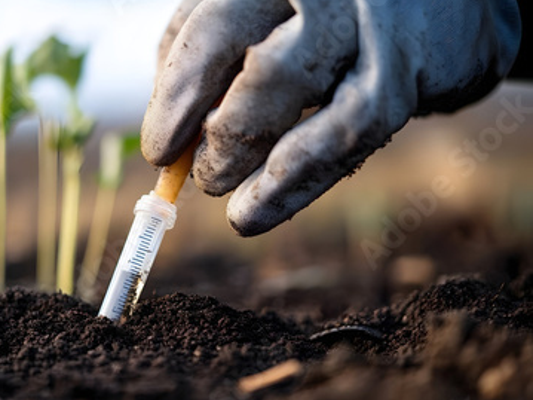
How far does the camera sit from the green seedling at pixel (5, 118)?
41.6 centimetres.
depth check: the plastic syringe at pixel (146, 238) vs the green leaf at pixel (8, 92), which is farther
The green leaf.
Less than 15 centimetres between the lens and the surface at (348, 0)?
No.
